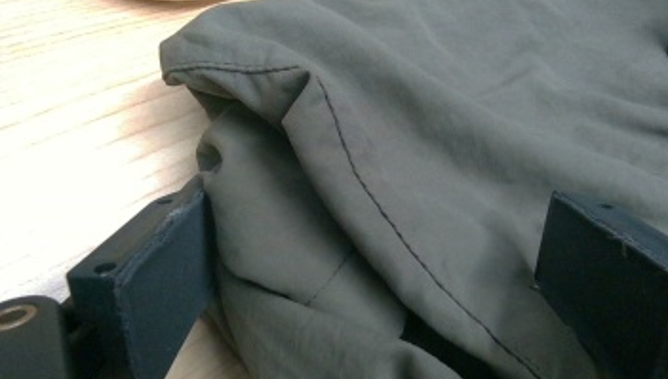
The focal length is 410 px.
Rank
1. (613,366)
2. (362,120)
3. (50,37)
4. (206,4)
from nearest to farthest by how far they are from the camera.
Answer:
1. (613,366)
2. (362,120)
3. (50,37)
4. (206,4)

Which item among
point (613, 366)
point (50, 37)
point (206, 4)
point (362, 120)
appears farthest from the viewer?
point (206, 4)

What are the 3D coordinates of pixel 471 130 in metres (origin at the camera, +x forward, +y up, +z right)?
(0.102, 0.014, 0.034)

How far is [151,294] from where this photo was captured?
0.067 meters

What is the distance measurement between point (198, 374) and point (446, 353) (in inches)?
2.31

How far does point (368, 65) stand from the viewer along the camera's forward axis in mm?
99

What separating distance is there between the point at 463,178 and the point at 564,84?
0.271 ft

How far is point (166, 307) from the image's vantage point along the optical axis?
7.2cm

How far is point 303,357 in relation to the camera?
7.9 cm

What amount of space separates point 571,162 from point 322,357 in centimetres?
8.4

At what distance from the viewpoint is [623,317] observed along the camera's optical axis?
7.1 cm

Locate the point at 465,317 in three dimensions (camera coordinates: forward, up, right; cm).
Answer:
(8.5, -2.7, 2.7)

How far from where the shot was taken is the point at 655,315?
0.065m

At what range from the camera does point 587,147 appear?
0.436 ft

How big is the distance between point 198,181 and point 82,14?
89 millimetres

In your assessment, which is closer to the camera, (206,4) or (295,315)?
(295,315)

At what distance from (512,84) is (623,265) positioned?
87mm

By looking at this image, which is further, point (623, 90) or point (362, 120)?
point (623, 90)

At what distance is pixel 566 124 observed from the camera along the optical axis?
13.9 cm

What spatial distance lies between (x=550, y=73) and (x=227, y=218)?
13.2 cm

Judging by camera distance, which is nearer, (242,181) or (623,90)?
(242,181)

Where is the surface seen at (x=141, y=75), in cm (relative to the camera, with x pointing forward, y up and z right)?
(13.1, 3.6, -6.0)

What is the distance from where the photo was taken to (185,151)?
122 mm
